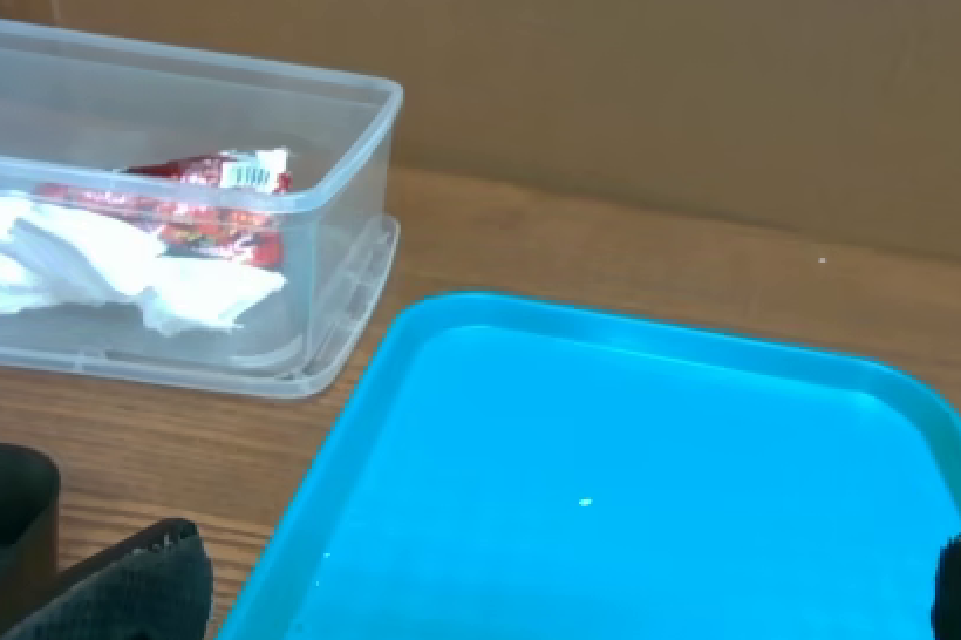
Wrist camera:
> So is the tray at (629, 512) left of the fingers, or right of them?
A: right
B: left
A: right
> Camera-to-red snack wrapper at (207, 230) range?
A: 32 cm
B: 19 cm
A: 32 cm
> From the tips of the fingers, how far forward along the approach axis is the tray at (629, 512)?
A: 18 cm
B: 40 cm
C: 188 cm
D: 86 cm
A: 18 cm
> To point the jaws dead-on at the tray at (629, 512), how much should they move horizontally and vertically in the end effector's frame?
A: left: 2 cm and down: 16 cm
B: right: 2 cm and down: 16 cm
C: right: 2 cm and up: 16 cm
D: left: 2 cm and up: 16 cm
B: right: 2 cm and down: 16 cm
